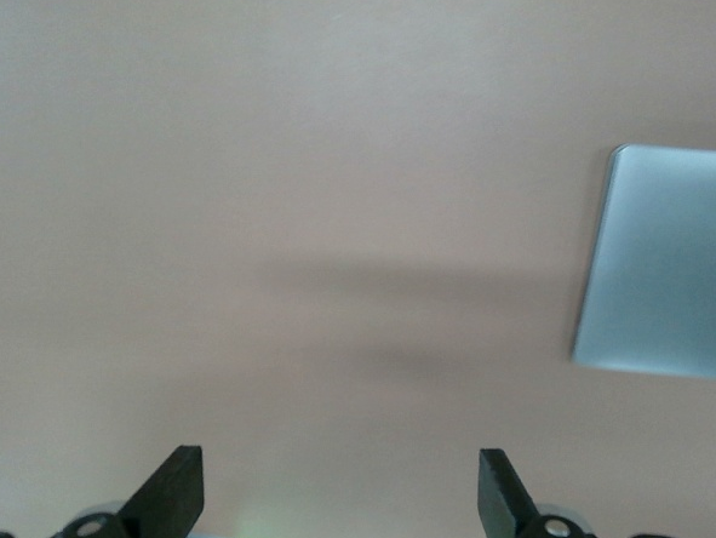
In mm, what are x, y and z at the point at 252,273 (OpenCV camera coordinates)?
(-103, 4, 464)

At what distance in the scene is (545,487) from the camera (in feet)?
1.615

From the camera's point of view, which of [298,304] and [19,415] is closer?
[298,304]

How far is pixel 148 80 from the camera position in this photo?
42.8 centimetres

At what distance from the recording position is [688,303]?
0.425 m

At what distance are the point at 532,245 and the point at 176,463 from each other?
1.229 ft

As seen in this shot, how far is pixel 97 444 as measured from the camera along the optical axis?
0.532 metres

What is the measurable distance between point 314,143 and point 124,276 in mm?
236

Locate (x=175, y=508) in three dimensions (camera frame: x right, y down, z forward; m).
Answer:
(-0.050, 0.066, 0.128)

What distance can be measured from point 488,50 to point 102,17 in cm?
33.6

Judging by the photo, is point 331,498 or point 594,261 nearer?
point 594,261

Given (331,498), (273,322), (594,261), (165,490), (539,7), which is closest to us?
(165,490)

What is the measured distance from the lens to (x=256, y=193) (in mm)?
445

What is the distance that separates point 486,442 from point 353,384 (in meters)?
0.154

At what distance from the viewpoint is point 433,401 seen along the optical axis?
0.480m

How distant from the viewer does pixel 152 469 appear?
0.534 m

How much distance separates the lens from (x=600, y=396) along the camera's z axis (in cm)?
46.2

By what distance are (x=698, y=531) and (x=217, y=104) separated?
2.166 ft

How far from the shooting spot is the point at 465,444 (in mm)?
488

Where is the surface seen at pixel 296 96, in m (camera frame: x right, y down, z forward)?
(-0.054, -0.153, 0.420)

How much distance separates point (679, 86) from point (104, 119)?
0.507 meters

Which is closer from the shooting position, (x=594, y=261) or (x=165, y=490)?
(x=165, y=490)

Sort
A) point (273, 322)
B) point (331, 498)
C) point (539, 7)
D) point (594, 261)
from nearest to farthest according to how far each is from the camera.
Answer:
1. point (539, 7)
2. point (594, 261)
3. point (273, 322)
4. point (331, 498)
